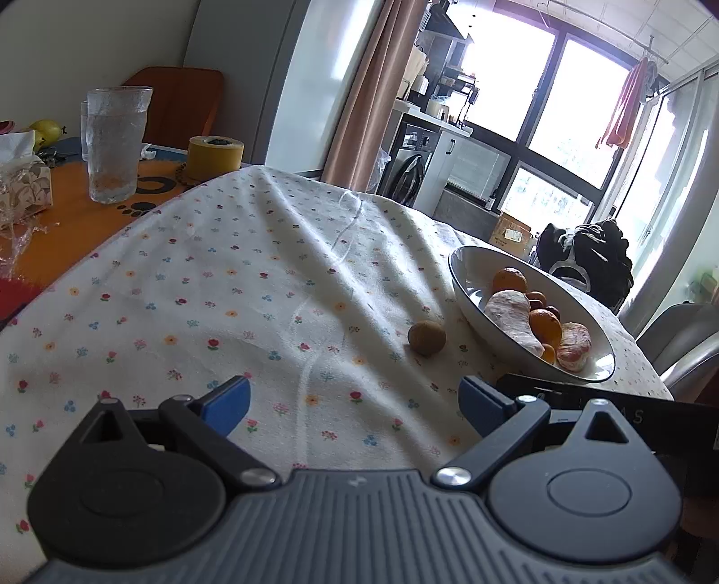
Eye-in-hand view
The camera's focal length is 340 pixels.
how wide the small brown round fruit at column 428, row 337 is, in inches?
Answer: 1.1 in
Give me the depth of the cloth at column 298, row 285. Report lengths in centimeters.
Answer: 26.0 cm
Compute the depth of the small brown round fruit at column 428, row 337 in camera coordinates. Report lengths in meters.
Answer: 0.232 m
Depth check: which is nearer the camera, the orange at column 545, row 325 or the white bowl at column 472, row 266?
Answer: The orange
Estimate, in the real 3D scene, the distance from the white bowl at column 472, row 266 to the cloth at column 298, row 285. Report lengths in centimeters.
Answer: 19.1 cm
